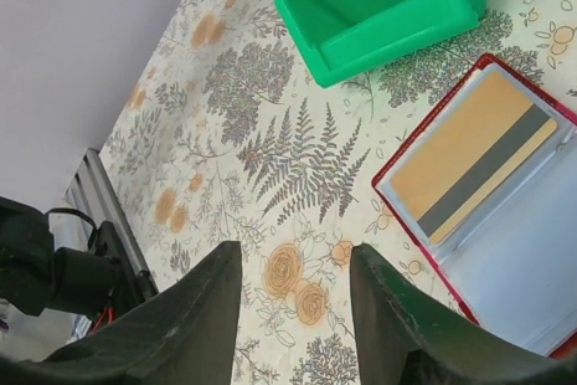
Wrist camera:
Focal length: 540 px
Is the gold-tan card at (495, 128) right of the gripper or left of it?
Answer:
Going by the photo, right.
Can you tell me the distance from the gripper's fingers to the green bin at (386, 20) in centimeters?
Answer:
Something like 21.6 cm.
What is the projected distance from the fingertips to the gold-tan card at (495, 128) along the approach direction in centimeters?
Answer:
About 11.9 cm along the axis.
